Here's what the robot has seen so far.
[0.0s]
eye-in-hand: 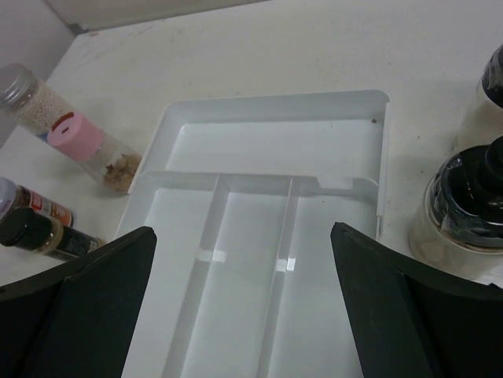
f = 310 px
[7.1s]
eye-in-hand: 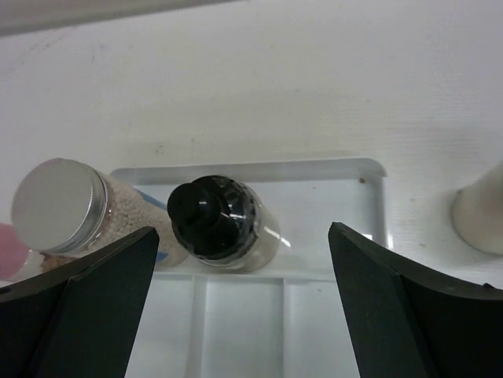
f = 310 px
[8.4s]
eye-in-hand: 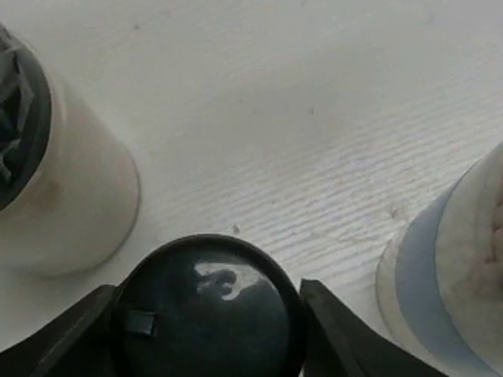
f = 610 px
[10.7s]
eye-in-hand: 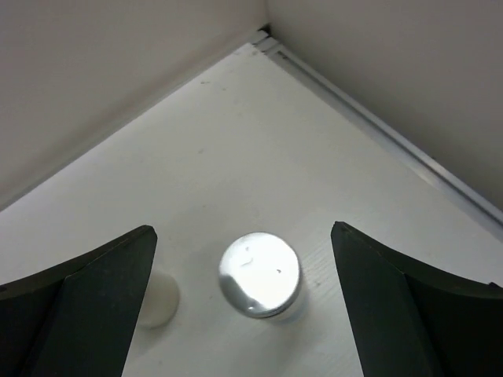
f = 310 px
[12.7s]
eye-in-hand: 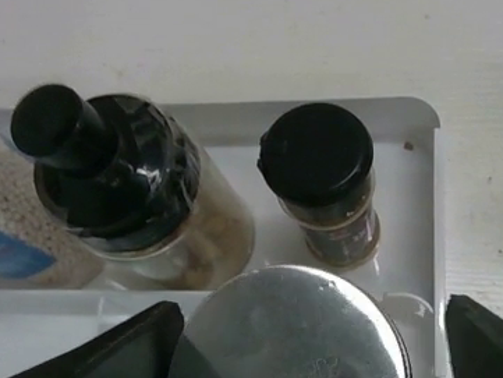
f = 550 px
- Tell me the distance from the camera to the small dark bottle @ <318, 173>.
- 0.193 m
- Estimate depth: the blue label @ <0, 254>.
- 0.254 m
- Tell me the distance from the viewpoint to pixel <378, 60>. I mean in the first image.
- 0.374 m
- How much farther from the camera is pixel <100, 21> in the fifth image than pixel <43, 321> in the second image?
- 0.320 m
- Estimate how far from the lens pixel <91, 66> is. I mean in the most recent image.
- 0.377 m
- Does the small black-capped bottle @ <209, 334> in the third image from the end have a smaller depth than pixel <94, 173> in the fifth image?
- yes
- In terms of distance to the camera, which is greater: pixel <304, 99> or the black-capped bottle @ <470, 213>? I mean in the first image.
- pixel <304, 99>
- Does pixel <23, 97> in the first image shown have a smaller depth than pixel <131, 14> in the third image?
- no
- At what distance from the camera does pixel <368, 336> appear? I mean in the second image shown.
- 0.101 m
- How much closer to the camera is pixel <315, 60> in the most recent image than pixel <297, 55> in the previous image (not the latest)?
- 0.210 m
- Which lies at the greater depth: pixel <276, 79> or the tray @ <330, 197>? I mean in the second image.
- pixel <276, 79>
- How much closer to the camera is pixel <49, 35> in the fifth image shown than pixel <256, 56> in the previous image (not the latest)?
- 0.130 m
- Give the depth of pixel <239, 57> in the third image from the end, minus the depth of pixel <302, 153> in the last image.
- 0.052 m
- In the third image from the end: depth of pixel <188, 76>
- 0.249 m
